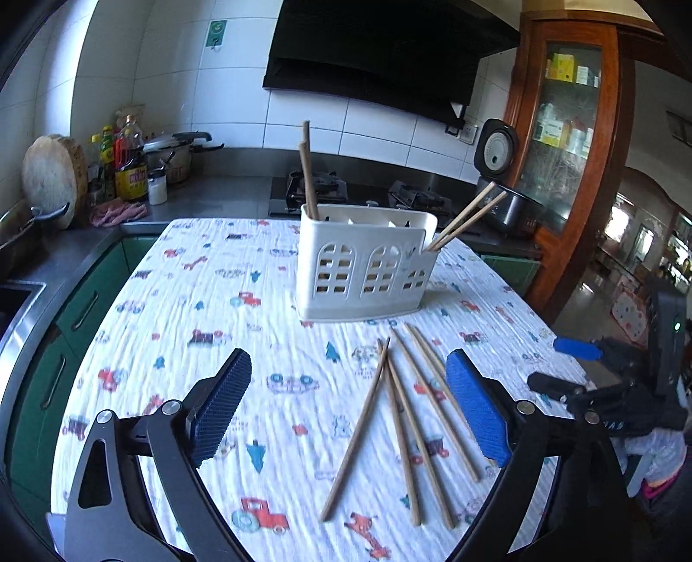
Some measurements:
From the camera, how far is the surface at (521, 193) in m? Return JSON. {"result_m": 1.069}
In this photo, does the cloth-covered counter at (181, 311) lie less than 0.14 m from the point the shot was taken from? Return JSON. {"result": false}
Ranking the surface at (448, 466) and the surface at (546, 254) by distance from the camera, which comes out farther? Return JSON. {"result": "surface at (546, 254)"}
